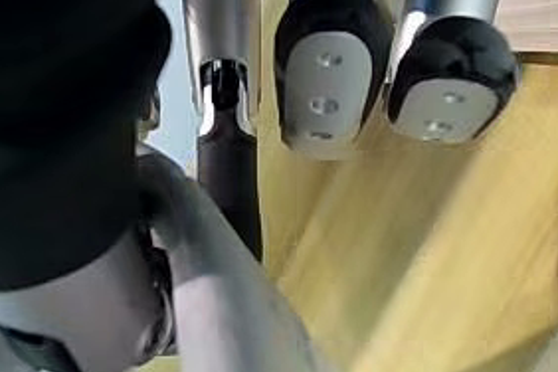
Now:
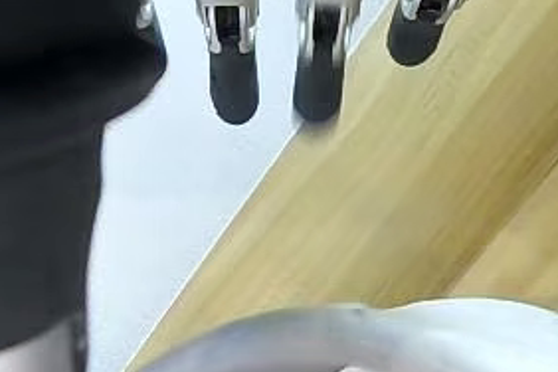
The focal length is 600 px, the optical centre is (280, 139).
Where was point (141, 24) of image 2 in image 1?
on the gripper
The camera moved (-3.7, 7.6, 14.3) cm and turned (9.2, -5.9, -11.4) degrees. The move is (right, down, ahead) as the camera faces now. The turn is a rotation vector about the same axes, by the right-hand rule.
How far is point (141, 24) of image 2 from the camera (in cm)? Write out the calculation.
In image 1: it moves with the camera, so can't triangulate
Depth by eye ≈ 6.0 cm
